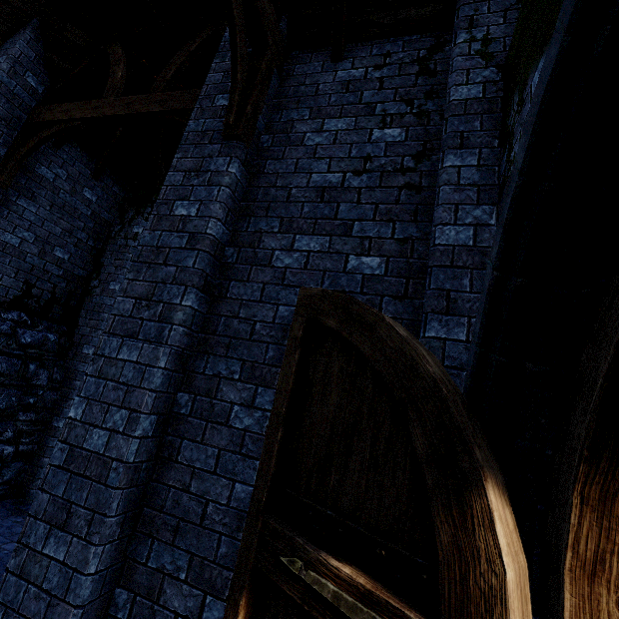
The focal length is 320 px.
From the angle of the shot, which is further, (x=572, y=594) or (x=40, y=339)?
(x=40, y=339)

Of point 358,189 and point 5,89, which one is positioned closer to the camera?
point 358,189

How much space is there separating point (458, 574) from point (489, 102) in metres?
3.37

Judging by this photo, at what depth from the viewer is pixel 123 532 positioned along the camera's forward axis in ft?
8.39

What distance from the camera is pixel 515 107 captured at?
7.37ft

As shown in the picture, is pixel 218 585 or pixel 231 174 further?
pixel 231 174

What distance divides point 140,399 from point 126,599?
148 cm

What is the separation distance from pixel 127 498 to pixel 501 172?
153 inches

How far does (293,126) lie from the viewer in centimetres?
369

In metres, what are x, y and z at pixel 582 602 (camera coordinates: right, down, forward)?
(0.88, 0.94, 1.02)

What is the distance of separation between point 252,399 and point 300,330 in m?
1.03

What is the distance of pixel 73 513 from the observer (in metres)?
2.50

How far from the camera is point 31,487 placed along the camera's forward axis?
20.1ft

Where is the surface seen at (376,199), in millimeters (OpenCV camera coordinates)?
(658, -1074, 3076)

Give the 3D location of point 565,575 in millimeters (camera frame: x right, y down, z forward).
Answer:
(844, 873, 1049)

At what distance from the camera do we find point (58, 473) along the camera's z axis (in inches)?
104

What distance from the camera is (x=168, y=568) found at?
2.48 metres

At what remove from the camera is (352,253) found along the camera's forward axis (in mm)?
2952

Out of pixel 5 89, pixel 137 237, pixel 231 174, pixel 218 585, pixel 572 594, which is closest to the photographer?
pixel 572 594

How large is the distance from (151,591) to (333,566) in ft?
6.50

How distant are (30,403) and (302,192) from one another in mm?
6813

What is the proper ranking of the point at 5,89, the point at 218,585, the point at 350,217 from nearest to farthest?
the point at 218,585 → the point at 350,217 → the point at 5,89

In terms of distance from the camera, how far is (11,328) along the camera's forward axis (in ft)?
20.2
